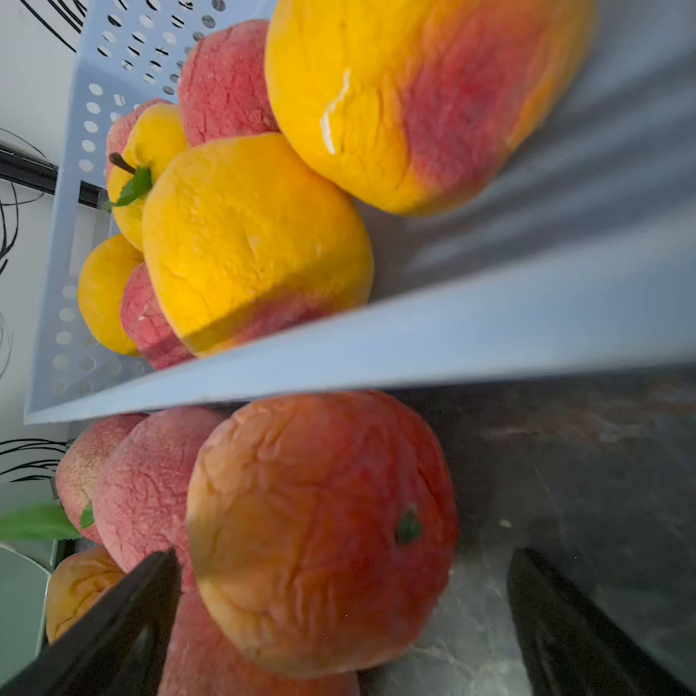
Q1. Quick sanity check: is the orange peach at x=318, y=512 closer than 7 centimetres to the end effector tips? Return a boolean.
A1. True

